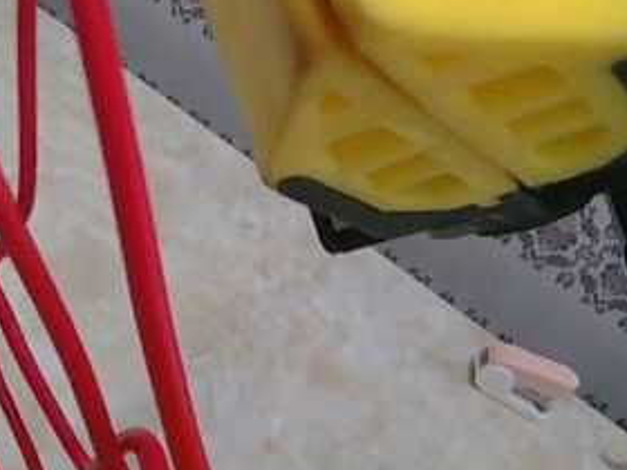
(1) I'd like the distance from the camera to pixel [381, 126]. Give it in inches. Return JSON.
Solution: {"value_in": 4.5}
(2) what depth is pixel [551, 238] at
Give it in inches. Return JSON.
Solution: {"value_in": 29.0}
(3) Between pixel [390, 59] and pixel [81, 220], which is at greater depth? Return JSON.
Solution: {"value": "pixel [81, 220]"}
(4) Which is the far one, pixel [285, 168] or pixel [390, 374]? Return JSON.
Solution: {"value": "pixel [390, 374]"}
(5) How far into the scene is pixel [578, 59], counting from the camera in inches? Return JSON.
Solution: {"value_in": 4.1}
